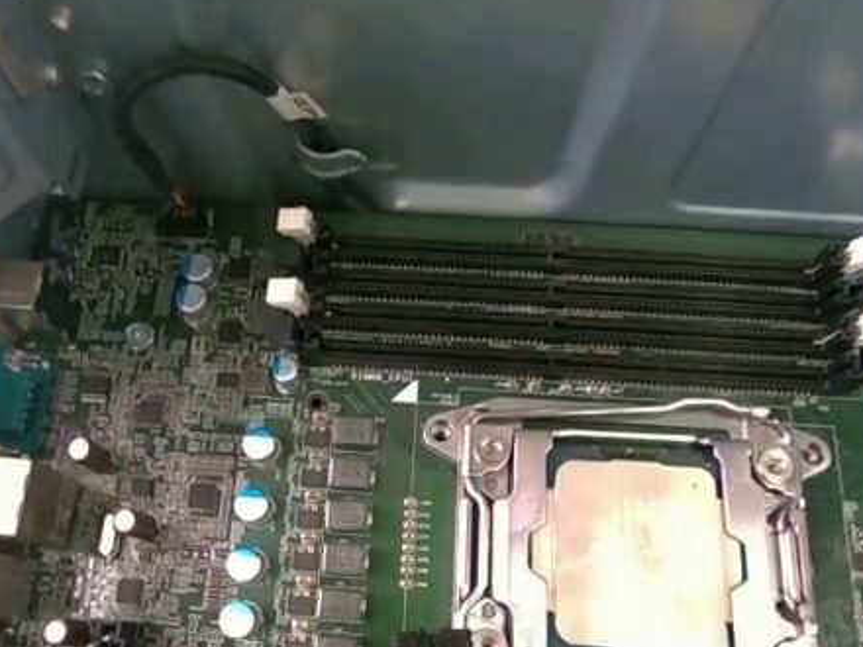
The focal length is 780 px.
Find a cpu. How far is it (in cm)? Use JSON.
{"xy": [634, 555], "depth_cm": 18.0}
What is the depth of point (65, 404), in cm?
20.3
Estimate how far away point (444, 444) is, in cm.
19.6
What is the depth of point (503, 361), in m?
0.204
